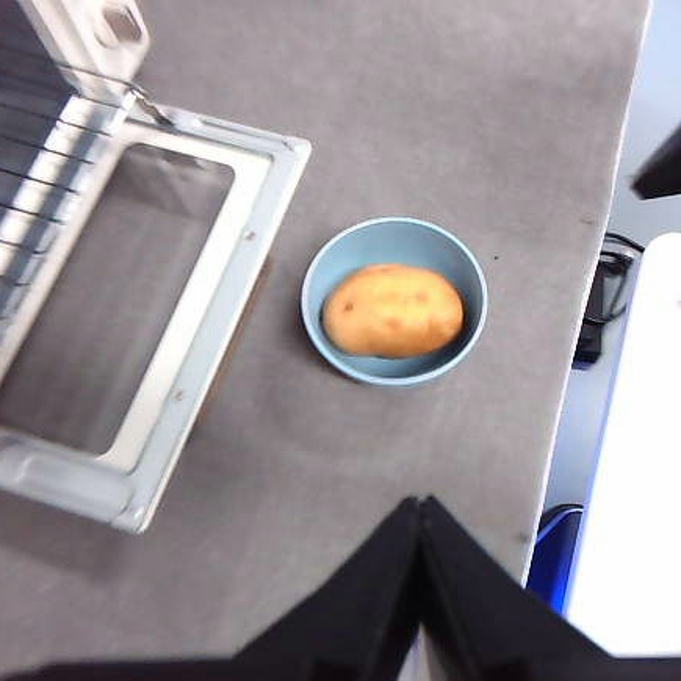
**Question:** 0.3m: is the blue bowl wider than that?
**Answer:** no

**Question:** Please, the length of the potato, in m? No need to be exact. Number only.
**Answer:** 0.09

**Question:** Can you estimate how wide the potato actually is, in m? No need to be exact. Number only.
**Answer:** 0.06

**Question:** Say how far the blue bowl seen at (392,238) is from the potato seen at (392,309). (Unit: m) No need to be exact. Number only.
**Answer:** 0.06

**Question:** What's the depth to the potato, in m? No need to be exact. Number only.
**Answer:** 0.45

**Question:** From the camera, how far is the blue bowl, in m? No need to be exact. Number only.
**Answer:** 0.48

